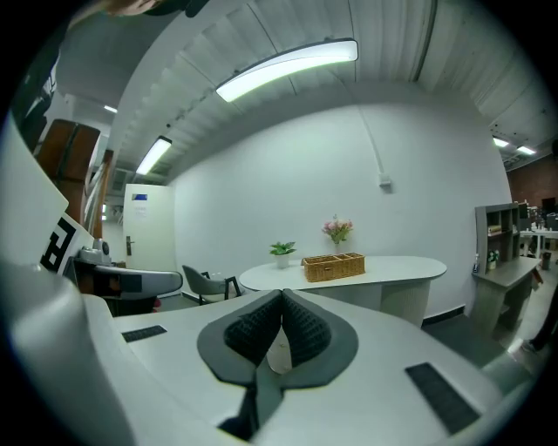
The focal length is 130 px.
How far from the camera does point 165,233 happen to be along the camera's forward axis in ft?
6.69

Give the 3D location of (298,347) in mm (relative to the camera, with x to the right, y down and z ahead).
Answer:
(12, 85, 71)

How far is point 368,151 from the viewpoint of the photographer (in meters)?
0.94

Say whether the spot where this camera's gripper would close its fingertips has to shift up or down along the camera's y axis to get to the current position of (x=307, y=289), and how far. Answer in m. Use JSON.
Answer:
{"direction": "down", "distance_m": 0.233}

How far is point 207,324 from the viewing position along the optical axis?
5.1 centimetres

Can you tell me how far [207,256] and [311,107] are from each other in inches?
90.14

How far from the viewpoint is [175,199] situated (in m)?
2.13

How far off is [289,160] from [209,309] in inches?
53.60

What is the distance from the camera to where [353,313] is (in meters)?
0.06

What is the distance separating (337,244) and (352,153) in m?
0.81

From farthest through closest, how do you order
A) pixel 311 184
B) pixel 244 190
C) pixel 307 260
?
pixel 244 190 → pixel 311 184 → pixel 307 260

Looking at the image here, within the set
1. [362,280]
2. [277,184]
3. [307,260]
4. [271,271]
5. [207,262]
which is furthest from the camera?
[207,262]

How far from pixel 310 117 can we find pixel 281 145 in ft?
1.47

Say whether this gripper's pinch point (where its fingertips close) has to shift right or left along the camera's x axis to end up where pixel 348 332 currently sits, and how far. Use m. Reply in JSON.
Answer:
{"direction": "right", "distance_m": 0.038}

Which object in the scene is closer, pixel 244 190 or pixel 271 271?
pixel 271 271

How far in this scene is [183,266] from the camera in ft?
3.33

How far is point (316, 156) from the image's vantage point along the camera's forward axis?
1.13 meters

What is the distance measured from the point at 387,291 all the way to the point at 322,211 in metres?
0.77

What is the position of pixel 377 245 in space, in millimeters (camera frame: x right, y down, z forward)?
(789, 162, 920)

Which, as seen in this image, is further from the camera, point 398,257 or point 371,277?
point 398,257

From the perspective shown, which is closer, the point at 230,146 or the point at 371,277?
the point at 371,277

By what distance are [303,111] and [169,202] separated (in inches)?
108.13

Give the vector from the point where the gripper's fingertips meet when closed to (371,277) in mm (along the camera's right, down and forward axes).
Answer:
(453, 203, 437)

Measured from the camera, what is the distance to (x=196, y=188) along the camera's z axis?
1.83 meters

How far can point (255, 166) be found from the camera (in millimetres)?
1393

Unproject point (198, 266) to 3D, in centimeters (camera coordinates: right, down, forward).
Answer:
(-127.1, 63.4, 179.6)

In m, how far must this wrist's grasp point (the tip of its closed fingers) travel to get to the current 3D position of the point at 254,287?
0.57
